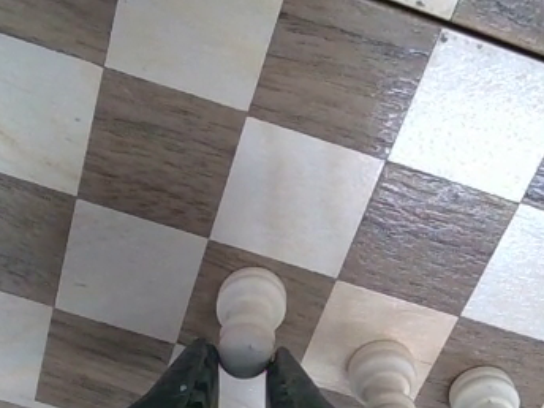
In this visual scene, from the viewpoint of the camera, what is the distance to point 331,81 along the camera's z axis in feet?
0.46

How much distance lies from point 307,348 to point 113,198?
0.191 feet

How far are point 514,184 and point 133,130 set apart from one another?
0.266 ft

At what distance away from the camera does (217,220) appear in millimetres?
152

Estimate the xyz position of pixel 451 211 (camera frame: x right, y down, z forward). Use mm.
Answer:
(39, 2, 150)

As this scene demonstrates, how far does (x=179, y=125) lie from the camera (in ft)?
0.47

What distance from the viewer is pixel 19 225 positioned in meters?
0.15

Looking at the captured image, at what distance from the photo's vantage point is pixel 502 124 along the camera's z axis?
14.3 cm

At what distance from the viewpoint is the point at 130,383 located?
169 mm

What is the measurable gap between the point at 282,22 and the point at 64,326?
0.09 meters

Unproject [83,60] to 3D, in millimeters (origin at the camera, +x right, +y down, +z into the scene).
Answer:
(-38, -29, 140)

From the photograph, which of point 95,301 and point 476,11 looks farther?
point 95,301

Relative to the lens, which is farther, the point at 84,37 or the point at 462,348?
the point at 462,348

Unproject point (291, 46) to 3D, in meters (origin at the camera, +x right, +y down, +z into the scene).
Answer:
(0.004, -0.031, 0.138)

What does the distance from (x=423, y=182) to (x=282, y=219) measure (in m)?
0.03

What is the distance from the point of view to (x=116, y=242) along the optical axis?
155 millimetres

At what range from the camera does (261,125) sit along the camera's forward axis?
0.14m

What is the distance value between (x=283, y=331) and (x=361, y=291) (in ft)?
0.07

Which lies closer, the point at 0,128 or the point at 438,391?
the point at 0,128

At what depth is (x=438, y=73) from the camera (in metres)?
0.14

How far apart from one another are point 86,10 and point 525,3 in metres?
0.08
